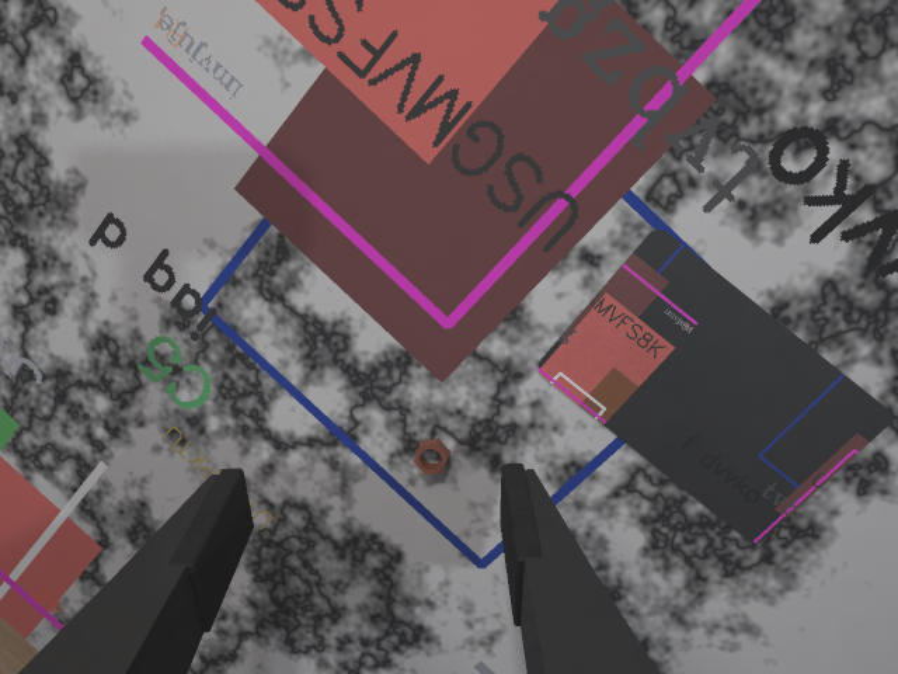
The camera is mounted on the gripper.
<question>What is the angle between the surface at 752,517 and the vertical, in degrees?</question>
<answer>90°.</answer>
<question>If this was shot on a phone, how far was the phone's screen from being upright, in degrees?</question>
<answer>76°.</answer>
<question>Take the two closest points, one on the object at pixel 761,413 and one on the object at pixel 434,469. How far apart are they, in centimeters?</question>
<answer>3.8 centimetres.</answer>
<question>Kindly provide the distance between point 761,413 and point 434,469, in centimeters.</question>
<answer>9.8 centimetres.</answer>
